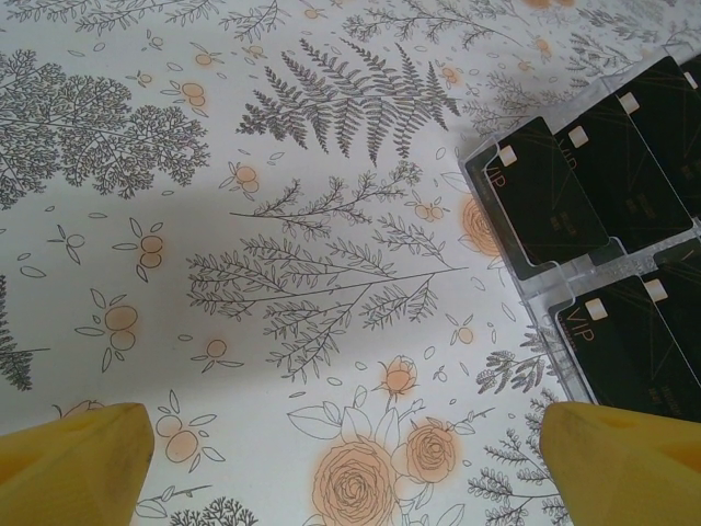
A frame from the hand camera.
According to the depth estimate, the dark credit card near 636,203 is twenty-three centimetres from the camera.
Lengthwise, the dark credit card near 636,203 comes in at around eight centimetres.
